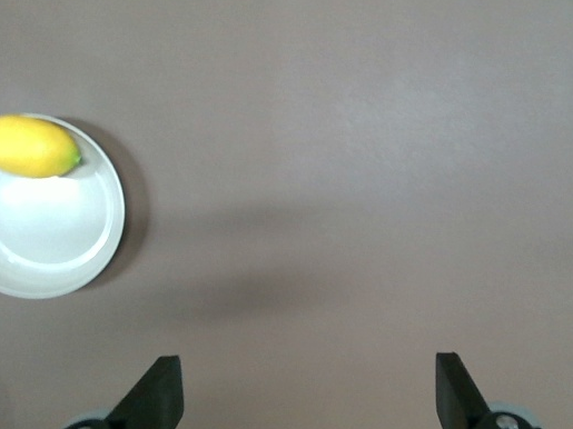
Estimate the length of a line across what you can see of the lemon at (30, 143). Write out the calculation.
Physical span: about 5.8 cm
Edge pixels: (24, 176), (36, 118)
Span in the image = sqrt((36 - 24)^2 + (176 - 118)^2) = 59 px
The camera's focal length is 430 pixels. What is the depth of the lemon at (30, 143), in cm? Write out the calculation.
Depth = focal length * physical span / span in the image = 430 * 5.8 / 59 = 42.3 cm
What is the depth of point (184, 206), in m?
0.481
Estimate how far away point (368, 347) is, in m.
0.497
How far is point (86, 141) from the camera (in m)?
0.464
